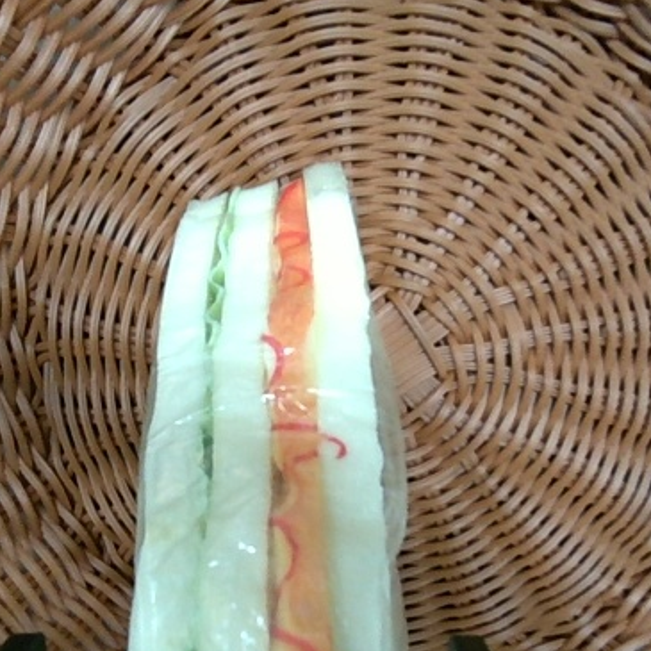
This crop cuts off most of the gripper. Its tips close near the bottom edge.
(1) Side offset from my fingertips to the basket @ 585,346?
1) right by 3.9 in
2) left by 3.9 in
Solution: 1)
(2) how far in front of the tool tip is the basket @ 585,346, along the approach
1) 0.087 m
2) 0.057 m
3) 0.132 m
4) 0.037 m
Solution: 2)
